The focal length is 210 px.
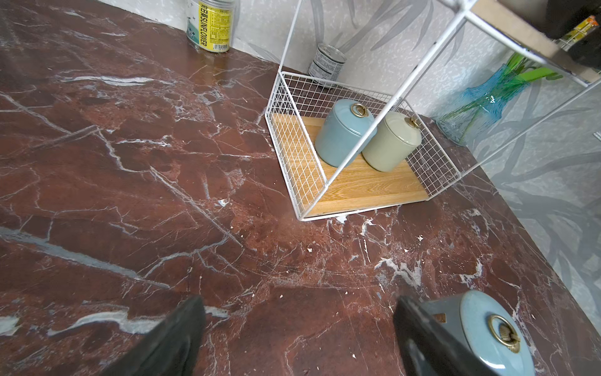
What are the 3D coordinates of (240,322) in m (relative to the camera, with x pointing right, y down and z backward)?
(-0.056, 0.123, -0.204)

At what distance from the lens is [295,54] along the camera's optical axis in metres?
0.516

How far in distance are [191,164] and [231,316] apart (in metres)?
0.177

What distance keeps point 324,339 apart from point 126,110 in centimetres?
35.8

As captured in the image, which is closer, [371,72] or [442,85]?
[371,72]

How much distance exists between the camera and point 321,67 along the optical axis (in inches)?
19.17

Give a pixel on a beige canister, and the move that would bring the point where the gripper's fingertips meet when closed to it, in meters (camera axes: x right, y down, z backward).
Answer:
[392, 141], offset (0.152, -0.119, -0.248)

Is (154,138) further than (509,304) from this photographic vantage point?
No

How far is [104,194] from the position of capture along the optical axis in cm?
21.6

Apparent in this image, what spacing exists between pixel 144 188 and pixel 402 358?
0.269 meters

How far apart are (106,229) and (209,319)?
128mm

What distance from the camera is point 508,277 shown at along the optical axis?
0.408m

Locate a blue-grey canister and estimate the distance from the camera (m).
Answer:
(345, 131), 0.298 m

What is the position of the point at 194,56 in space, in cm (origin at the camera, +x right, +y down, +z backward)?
(-19.3, -22.6, -38.9)

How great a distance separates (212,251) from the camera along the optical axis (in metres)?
0.227

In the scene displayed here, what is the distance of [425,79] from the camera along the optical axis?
2.056ft

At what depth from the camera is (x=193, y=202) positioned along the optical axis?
0.248m

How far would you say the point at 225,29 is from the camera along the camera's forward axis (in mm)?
399

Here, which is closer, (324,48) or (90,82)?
(90,82)
